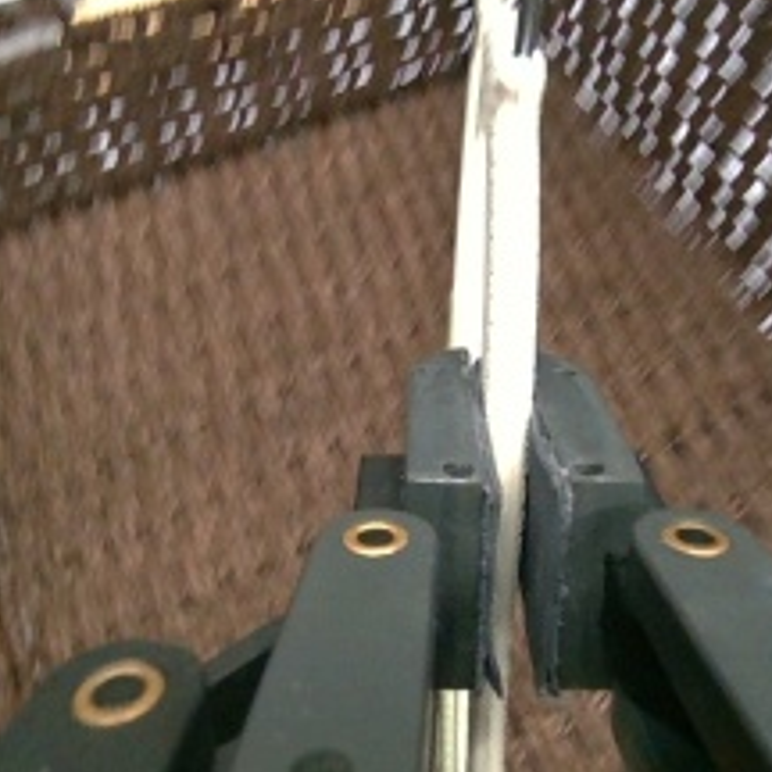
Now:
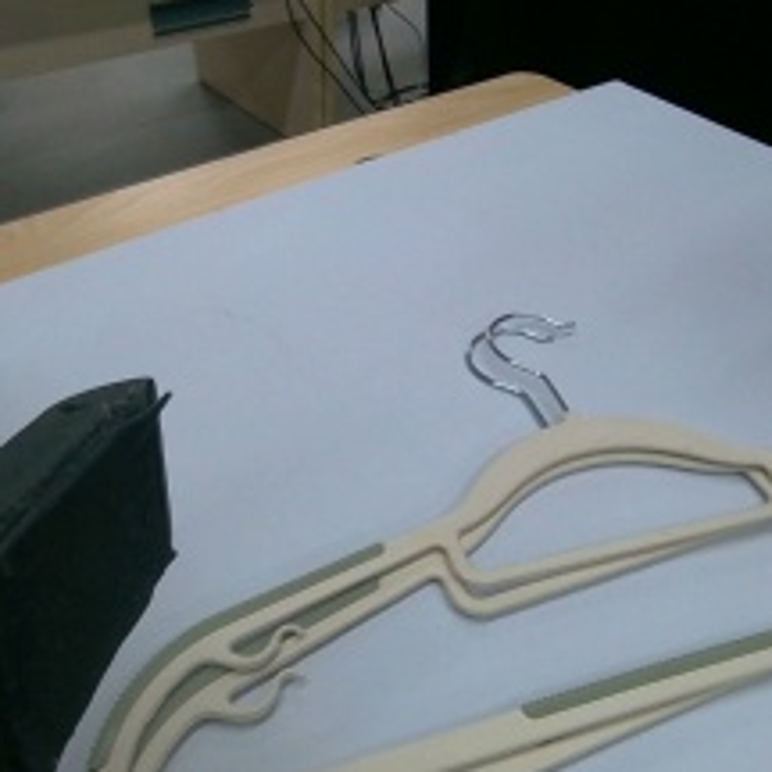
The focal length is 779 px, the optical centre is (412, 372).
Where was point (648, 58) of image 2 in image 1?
out of view
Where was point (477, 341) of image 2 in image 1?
out of view
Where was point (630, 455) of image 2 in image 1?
out of view
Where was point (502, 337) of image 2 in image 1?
out of view
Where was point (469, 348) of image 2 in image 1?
out of view
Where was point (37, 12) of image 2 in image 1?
out of view
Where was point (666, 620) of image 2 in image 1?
out of view
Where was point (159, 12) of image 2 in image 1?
out of view
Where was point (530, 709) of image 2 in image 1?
out of view
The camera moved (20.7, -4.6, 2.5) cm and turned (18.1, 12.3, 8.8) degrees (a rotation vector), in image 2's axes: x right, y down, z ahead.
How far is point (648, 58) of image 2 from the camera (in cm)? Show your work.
Same point in image 1: out of view, so can't triangulate
Depth by eye ≈ 117.2 cm
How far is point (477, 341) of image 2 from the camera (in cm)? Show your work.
Same point in image 1: out of view, so can't triangulate
Depth by eye ≈ 40.4 cm
